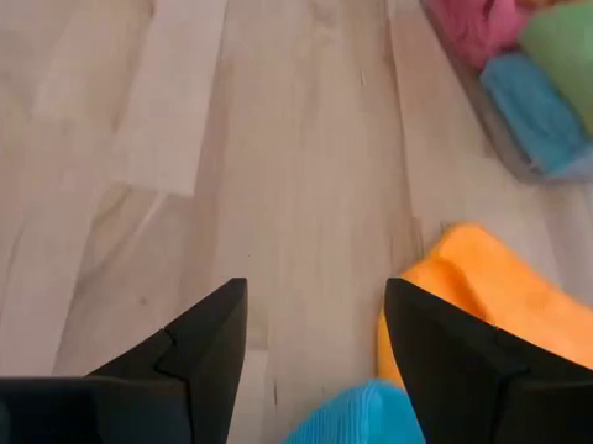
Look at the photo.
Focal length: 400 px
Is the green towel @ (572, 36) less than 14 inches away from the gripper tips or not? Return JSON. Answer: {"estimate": true}
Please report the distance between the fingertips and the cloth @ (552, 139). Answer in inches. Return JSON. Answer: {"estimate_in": 10.6}
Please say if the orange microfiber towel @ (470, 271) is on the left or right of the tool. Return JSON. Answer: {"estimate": "right"}
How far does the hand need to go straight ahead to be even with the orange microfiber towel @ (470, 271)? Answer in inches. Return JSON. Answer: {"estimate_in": 4.5}
